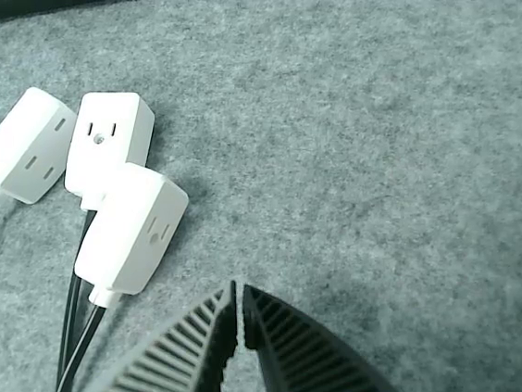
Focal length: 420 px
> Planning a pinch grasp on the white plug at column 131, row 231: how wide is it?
Close to 3.1 centimetres.
